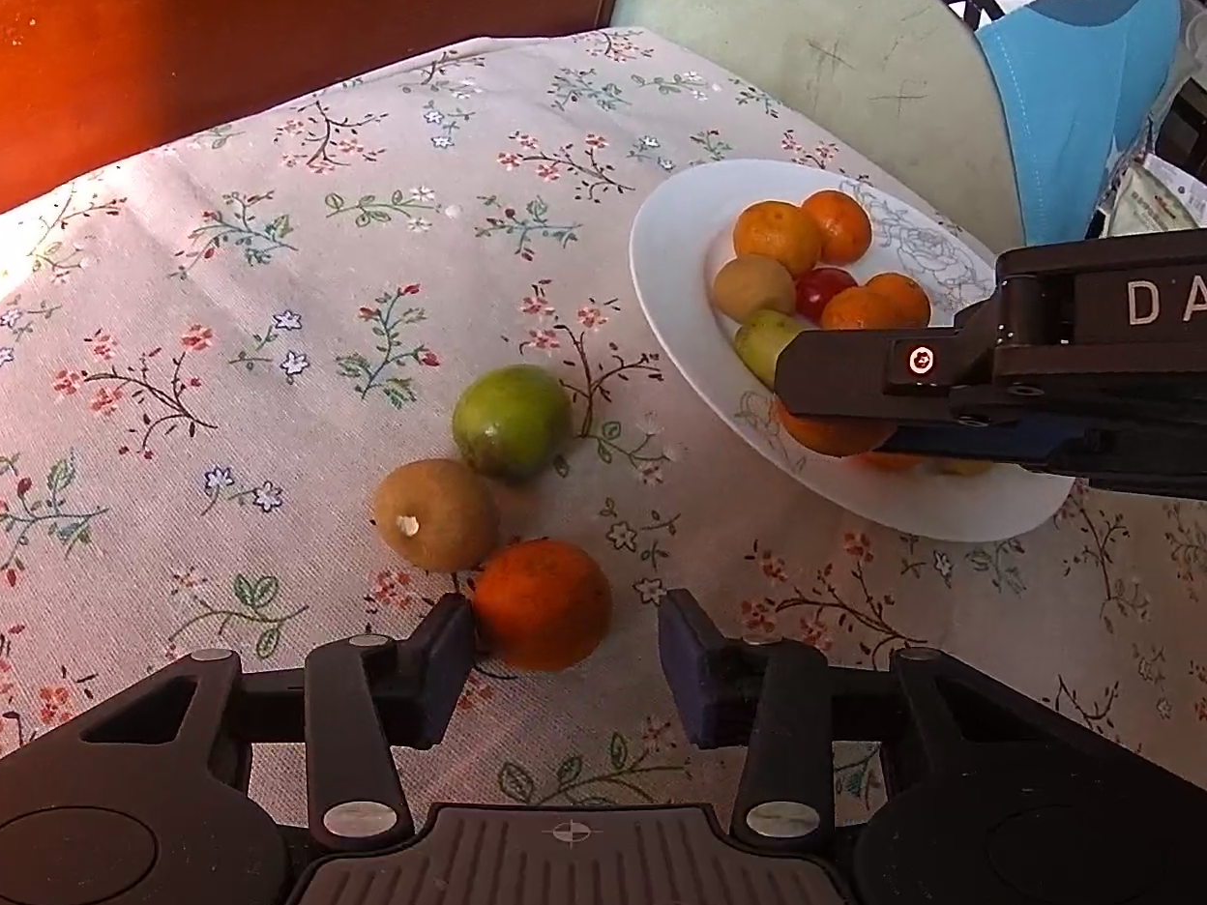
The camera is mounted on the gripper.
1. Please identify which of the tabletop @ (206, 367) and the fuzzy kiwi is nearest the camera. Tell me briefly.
The fuzzy kiwi, by the look of it.
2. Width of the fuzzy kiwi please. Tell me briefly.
The fuzzy kiwi: about 1.2 inches.
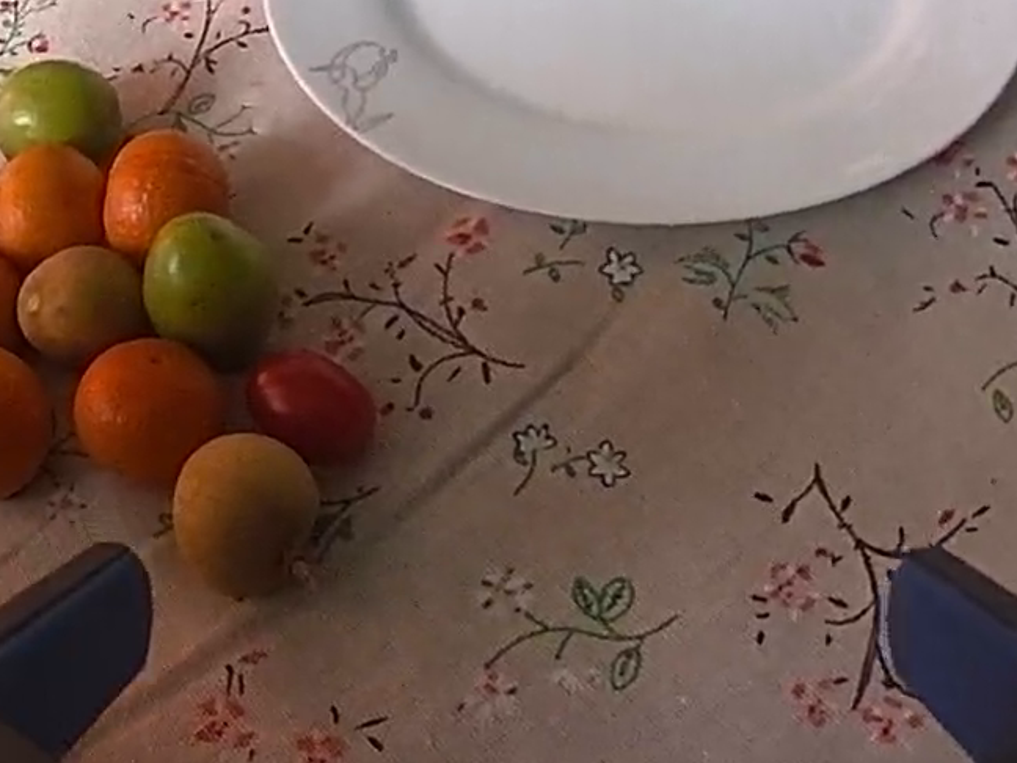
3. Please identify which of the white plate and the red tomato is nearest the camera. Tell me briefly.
The red tomato, by the look of it.
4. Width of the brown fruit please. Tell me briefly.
The brown fruit: about 1.0 inches.
